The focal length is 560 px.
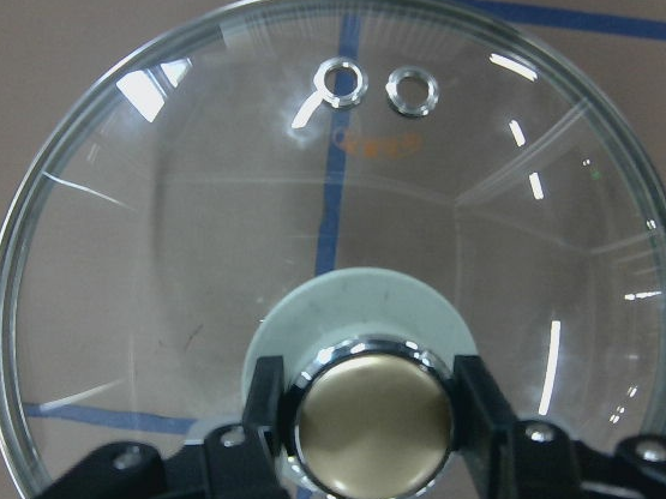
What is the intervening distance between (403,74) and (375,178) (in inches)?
2.43

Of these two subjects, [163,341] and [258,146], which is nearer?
[258,146]

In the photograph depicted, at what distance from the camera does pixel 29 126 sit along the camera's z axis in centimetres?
30.9

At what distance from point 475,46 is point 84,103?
135mm

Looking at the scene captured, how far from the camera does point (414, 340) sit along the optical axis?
0.139 m

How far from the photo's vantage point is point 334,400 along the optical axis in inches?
5.26

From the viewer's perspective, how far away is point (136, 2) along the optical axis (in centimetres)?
30.5

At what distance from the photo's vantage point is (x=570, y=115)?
0.215 meters

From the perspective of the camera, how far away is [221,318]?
0.314m

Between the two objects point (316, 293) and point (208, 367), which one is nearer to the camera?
point (316, 293)

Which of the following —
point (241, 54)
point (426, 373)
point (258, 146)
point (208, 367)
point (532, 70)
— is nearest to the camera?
point (426, 373)

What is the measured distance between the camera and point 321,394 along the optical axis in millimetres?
134

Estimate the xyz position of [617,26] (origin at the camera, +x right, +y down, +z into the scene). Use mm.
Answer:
(159, -125, 315)

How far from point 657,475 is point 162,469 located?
8.9 centimetres

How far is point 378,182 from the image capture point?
0.297 metres

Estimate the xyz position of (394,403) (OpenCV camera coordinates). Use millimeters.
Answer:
(15, 37, 134)

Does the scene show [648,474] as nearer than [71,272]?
Yes

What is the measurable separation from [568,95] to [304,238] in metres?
0.156

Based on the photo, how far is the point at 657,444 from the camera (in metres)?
0.105

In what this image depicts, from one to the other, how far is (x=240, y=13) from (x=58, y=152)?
75 millimetres

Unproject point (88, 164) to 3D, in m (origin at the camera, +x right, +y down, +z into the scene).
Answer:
(-0.098, -0.034, 0.225)

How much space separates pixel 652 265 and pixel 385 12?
13.9 cm

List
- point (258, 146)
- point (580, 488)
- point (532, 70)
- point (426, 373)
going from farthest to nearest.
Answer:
point (258, 146) > point (532, 70) > point (426, 373) > point (580, 488)
